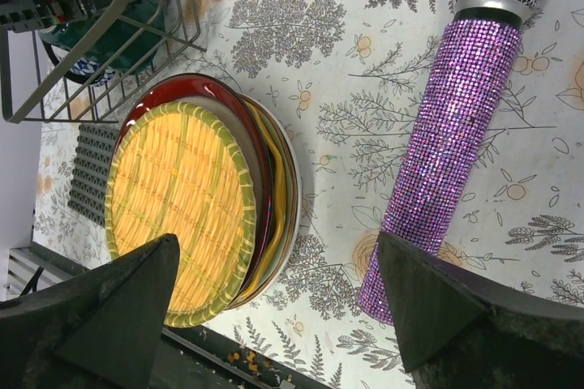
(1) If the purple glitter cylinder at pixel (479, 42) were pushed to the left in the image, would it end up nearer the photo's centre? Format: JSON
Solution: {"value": "yes"}
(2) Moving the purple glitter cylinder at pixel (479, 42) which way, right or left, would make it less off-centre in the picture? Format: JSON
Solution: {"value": "left"}
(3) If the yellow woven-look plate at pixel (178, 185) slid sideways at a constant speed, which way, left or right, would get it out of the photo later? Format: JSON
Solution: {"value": "right"}
